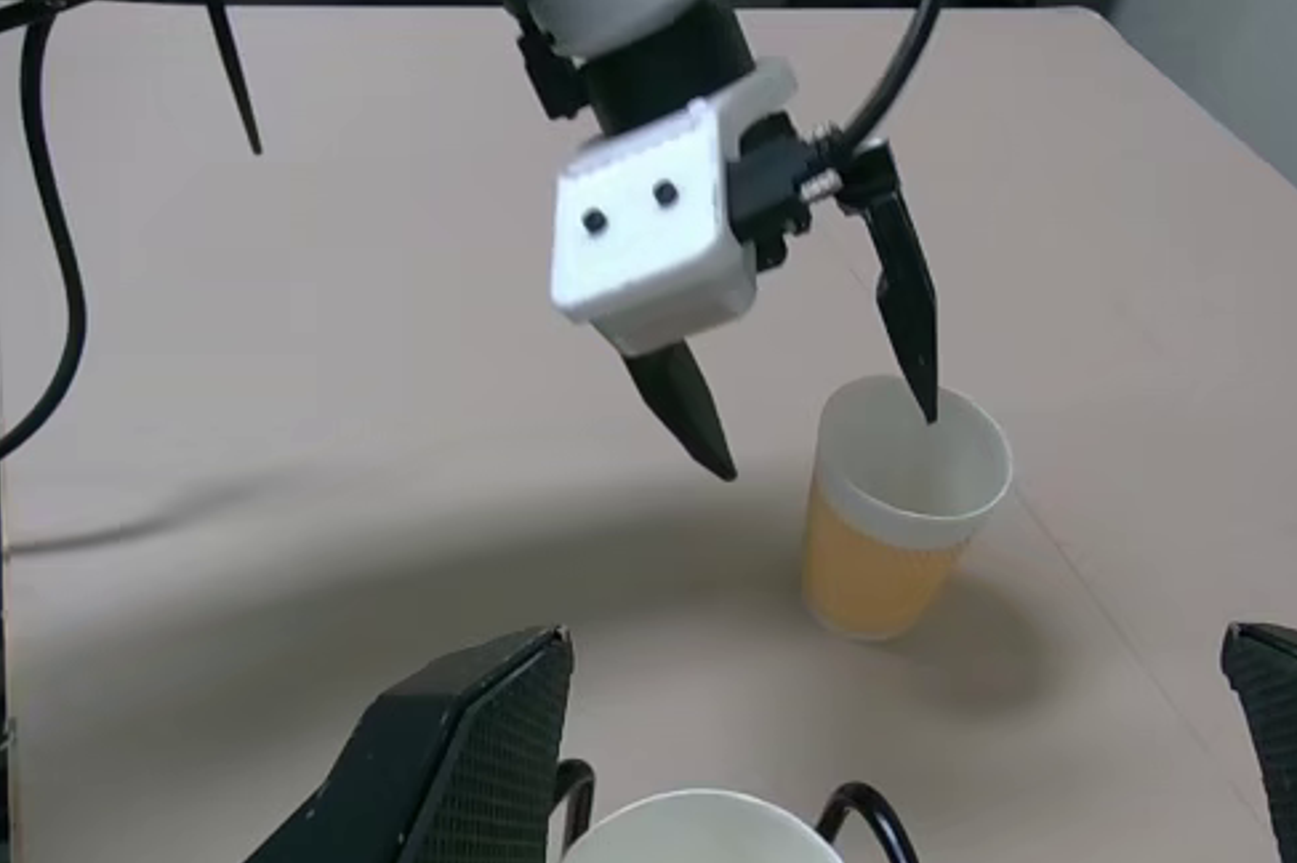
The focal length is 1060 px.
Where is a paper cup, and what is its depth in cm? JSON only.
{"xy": [858, 566], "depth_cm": 38.2}
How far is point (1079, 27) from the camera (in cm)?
90.3
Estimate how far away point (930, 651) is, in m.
0.42
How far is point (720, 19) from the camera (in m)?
0.27
